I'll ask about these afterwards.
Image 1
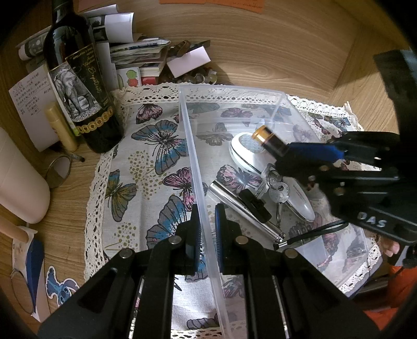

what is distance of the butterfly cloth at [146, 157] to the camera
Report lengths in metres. 0.207
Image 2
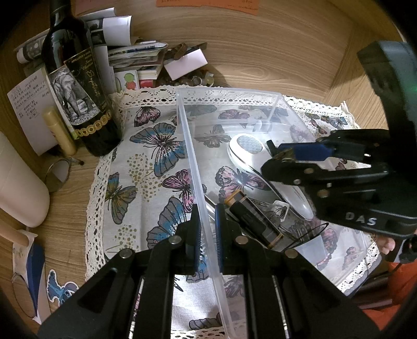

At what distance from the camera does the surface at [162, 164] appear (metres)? 0.206
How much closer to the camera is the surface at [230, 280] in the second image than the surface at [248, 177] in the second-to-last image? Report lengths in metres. 0.069
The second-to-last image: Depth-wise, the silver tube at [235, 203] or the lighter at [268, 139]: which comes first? lighter
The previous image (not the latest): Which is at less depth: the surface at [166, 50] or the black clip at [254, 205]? black clip at [254, 205]
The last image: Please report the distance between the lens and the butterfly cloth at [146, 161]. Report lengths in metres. 0.206
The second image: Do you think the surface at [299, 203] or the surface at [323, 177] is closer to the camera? surface at [323, 177]
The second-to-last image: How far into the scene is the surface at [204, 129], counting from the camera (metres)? 0.245
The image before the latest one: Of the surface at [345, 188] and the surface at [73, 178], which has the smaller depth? surface at [345, 188]
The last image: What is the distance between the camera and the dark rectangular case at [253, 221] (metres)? 0.161
